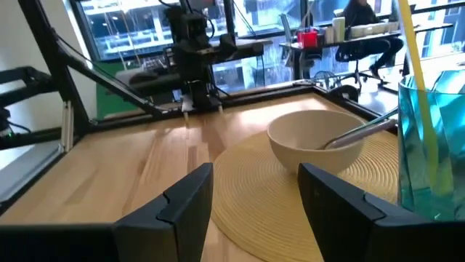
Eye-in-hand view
Does the white ribbed bowl located at (314, 140) lie left or right of the jaws? Right.
From the tips of the fingers, how far forward along the approach axis is the white ribbed bowl located at (314, 140)? 11.8 inches.
